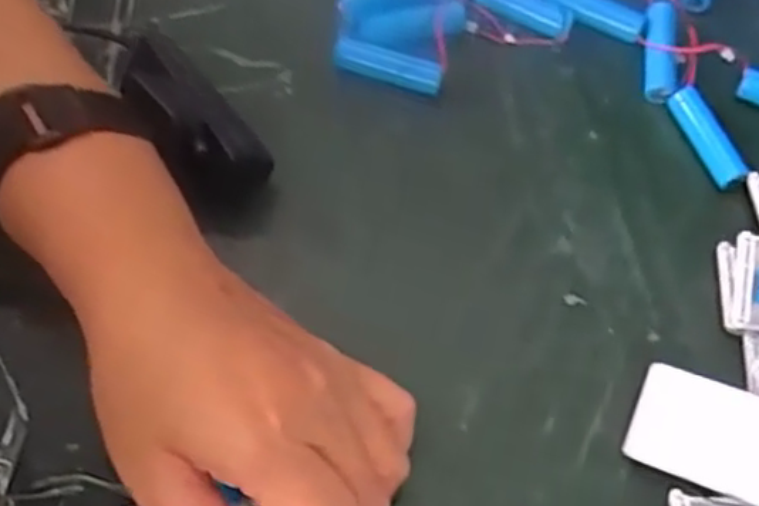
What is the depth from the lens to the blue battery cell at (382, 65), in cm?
39.7
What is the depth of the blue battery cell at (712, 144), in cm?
40.0
